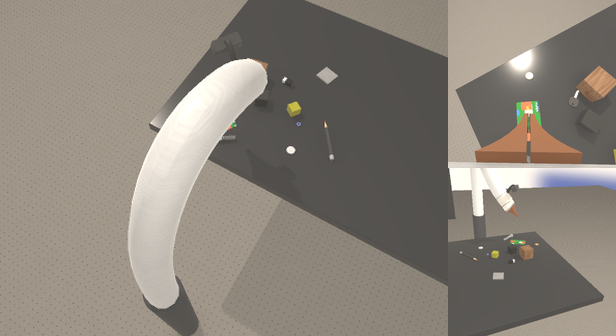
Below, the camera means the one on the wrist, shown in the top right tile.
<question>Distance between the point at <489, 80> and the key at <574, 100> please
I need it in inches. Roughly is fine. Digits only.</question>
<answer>8</answer>
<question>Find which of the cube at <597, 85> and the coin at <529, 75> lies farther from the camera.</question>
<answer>coin</answer>
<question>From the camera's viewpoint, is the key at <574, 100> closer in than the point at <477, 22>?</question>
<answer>yes</answer>
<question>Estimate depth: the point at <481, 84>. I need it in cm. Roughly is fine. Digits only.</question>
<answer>30</answer>
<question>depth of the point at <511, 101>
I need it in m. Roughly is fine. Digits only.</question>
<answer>0.29</answer>
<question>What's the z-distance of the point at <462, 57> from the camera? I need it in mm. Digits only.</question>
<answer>1109</answer>
